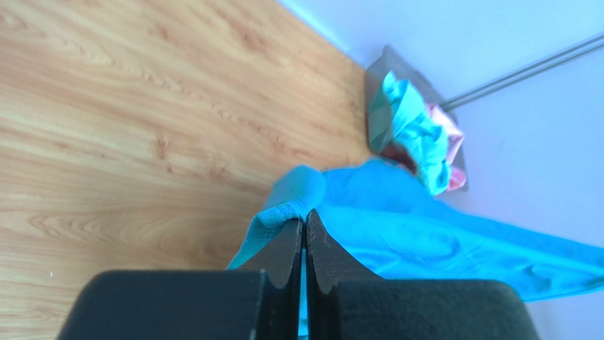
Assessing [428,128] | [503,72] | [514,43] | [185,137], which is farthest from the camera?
[503,72]

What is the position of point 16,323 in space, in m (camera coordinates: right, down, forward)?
(-0.257, 0.133, 0.270)

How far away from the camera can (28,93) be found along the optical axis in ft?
1.048

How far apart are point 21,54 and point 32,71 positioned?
0.80 inches

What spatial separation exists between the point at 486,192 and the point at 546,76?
14.11 inches

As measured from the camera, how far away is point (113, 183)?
1.155 ft

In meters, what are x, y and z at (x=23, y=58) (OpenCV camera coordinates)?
(-0.302, -0.122, 0.325)

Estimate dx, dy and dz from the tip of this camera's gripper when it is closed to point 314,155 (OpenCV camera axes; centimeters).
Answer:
(1.6, -5.3, 46.1)

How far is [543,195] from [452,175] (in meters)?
0.253

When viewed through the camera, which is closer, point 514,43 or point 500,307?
point 500,307

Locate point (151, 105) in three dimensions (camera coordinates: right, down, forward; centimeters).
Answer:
(-20.7, -9.1, 40.7)

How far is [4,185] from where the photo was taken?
0.289 m

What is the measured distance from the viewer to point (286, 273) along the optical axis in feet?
0.233

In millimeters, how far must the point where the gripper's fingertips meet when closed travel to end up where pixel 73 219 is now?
297

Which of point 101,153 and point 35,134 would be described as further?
point 101,153

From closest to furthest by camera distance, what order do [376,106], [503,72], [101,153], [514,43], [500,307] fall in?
[500,307], [101,153], [376,106], [514,43], [503,72]

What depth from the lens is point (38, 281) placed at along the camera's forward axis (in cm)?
28.6

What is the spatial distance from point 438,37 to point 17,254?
0.899m

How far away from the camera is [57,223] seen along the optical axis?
307 mm

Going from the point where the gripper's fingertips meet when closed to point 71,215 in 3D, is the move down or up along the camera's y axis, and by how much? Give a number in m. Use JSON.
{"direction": "down", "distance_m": 0.025}

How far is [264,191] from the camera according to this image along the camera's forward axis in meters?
0.500

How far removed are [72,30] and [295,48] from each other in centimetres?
40.7

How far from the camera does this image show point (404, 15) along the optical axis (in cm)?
72.7

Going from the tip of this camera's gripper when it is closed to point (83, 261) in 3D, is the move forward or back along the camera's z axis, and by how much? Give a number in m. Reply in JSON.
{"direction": "forward", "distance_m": 0.165}

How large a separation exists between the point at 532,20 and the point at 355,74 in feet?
1.440

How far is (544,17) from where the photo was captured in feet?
2.391

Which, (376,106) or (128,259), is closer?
(128,259)
